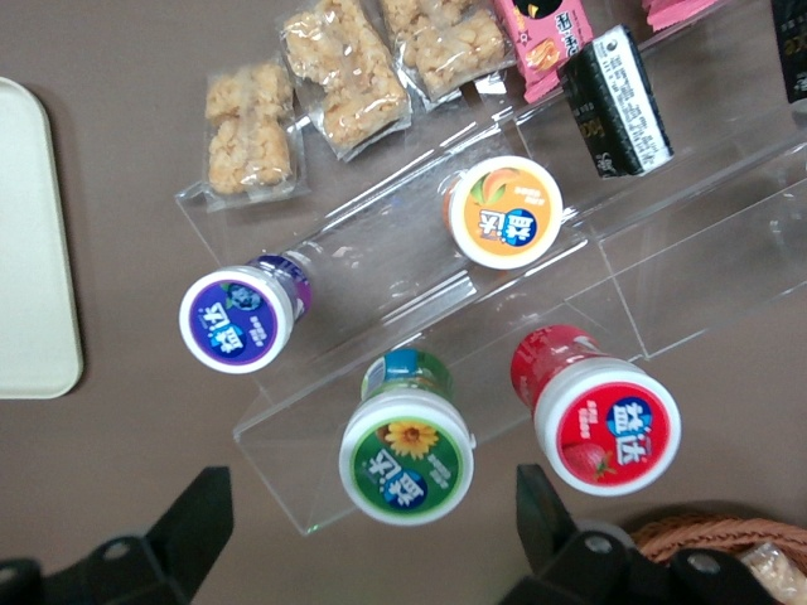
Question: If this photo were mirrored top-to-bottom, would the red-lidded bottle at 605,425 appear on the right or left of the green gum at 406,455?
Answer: Right

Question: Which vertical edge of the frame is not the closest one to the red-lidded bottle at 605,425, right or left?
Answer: Left

